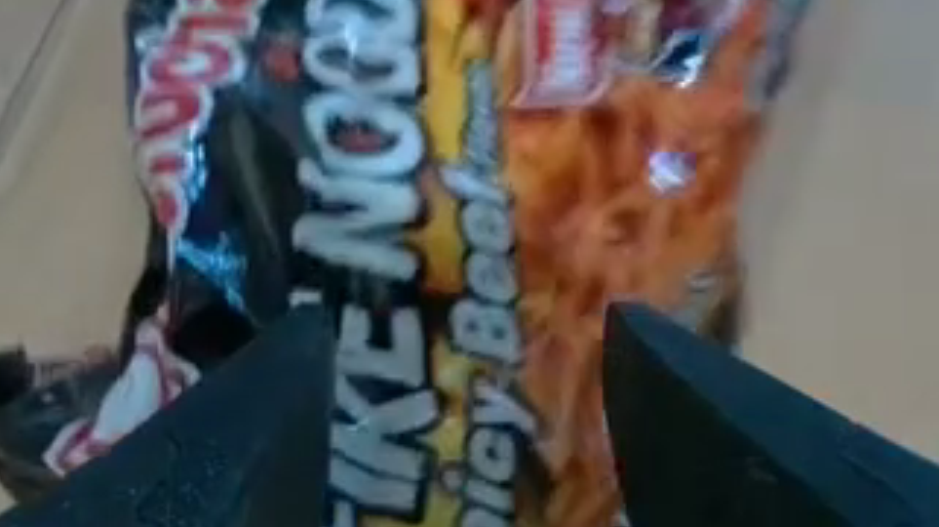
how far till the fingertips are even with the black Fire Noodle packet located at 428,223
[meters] About 0.017 m along the axis.
